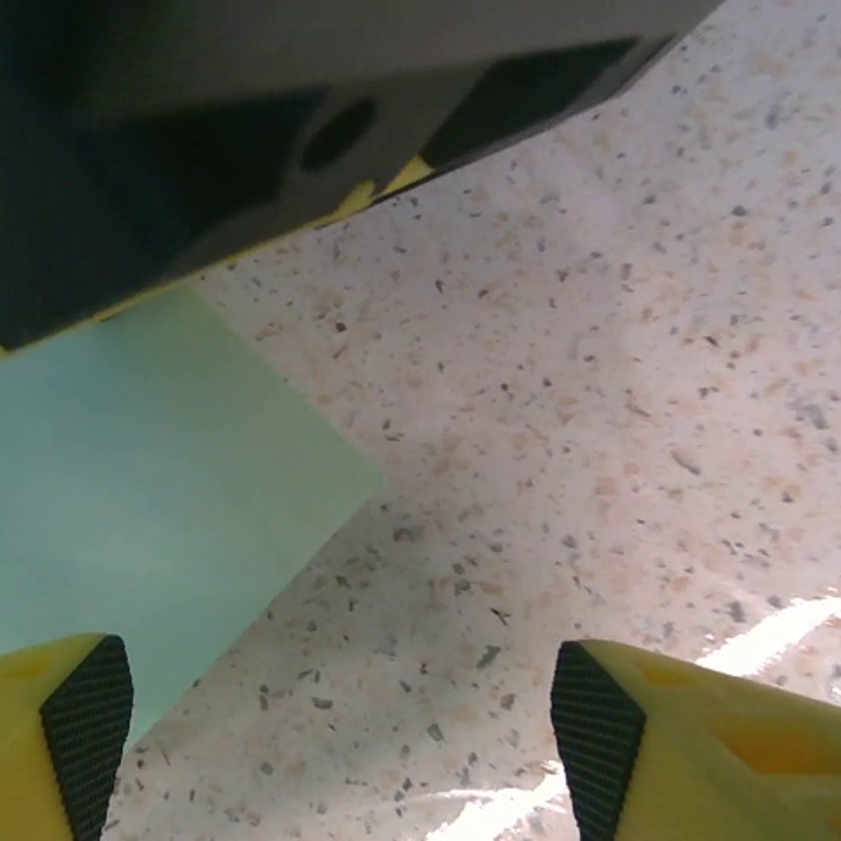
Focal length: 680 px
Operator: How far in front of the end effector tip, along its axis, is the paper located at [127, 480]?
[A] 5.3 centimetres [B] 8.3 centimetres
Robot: [A] 5.3 centimetres
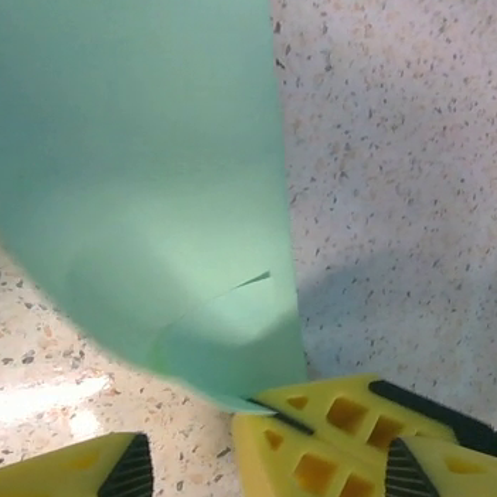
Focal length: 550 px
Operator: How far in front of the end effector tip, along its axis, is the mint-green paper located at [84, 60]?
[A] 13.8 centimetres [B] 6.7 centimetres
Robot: [B] 6.7 centimetres
